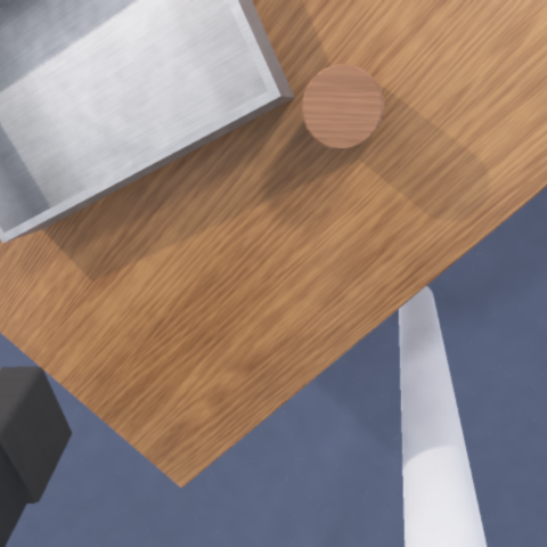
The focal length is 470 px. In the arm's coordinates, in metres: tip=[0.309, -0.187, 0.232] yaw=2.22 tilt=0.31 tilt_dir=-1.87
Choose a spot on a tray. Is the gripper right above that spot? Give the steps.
Tray: pixel (91, 95)
Where the gripper would land: (373, 176)
Gap right in the picture ≈ -0.243 m
Gap up in the picture ≈ 0.067 m
Picture right, in the arm's axes = (cos(yaw), sin(yaw)) = (cos(2.22), sin(2.22)) = (-0.605, 0.797)
Picture up, in the arm's axes = (-sin(yaw), cos(yaw)) = (-0.797, -0.605)
Move = gap right · picture right + gap up · picture up = -0.243 · (-0.605, 0.797) + 0.067 · (-0.797, -0.605) = (0.094, -0.234) m
Target = tip + move = (0.309, -0.187) + (0.094, -0.234) = (0.403, -0.421) m
Distance to move = √(0.094² + (-0.234)²) = 0.252 m
Lined up (within 0.02 m)? 0.252 ≥ 0.02, so no
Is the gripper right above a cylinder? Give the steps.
Cylinder: pixel (342, 106)
Where the gripper would land: (373, 176)
Gap right in the picture ≈ -0.019 m
Gap up in the picture ≈ 0.054 m
Picture right, in the arm's axes = (cos(yaw), sin(yaw)) = (cos(2.22), sin(2.22)) = (-0.605, 0.797)
Picture up, in the arm's axes = (-sin(yaw), cos(yaw)) = (-0.797, -0.605)
Move = gap right · picture right + gap up · picture up = -0.019 · (-0.605, 0.797) + 0.054 · (-0.797, -0.605) = (-0.032, -0.048) m
Target = tip + move = (0.309, -0.187) + (-0.032, -0.048) = (0.277, -0.235) m
Distance to move = √((-0.032)² + (-0.048)²) = 0.058 m
Lined up (within 0.02 m)? 0.058 ≥ 0.02, so no
